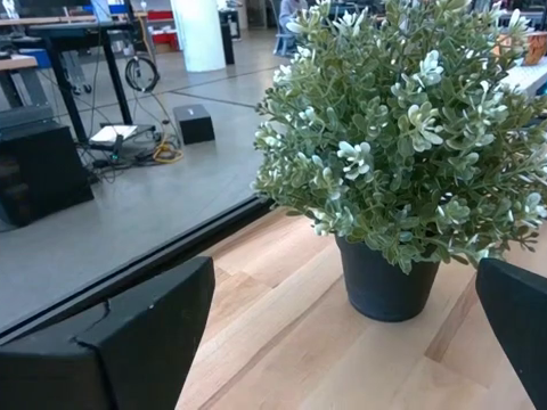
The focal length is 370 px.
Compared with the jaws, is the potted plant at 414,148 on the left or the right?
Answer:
Right, that's it.
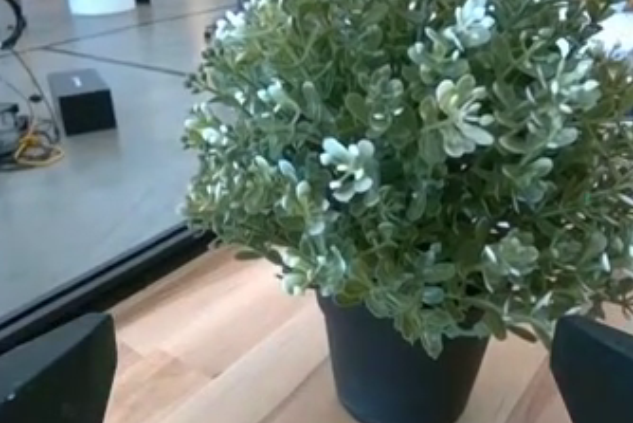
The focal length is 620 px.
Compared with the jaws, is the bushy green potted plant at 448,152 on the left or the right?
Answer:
Right, that's it.
